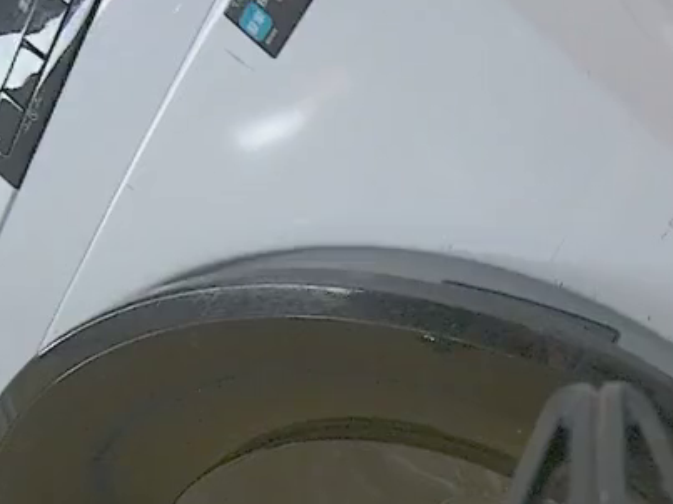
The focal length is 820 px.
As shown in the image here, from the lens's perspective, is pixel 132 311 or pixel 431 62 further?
pixel 132 311

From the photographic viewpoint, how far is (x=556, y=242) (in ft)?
1.051

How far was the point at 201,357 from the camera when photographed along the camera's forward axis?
0.377 meters

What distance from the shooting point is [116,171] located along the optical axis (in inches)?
15.95

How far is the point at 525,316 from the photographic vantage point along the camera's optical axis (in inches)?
12.24

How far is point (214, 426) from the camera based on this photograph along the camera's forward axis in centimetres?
41.2

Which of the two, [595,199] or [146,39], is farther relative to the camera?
[146,39]

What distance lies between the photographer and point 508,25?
0.980ft

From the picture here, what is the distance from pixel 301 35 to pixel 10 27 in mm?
137

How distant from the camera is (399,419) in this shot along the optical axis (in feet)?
1.184

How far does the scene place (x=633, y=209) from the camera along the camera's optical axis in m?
0.302

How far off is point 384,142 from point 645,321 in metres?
0.126

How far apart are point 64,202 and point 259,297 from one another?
0.404ft

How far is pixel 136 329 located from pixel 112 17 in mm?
125

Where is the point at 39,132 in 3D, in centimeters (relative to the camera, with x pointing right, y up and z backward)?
(-12.5, 5.0, -41.9)

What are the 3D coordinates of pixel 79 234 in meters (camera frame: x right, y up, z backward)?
(-0.114, 0.006, -0.430)

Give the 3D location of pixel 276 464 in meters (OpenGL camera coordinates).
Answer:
(-0.033, -0.117, -0.471)

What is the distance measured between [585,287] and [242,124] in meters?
0.153

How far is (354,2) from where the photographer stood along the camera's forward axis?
323mm

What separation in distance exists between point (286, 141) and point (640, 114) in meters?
0.144

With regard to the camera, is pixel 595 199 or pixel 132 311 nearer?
pixel 595 199
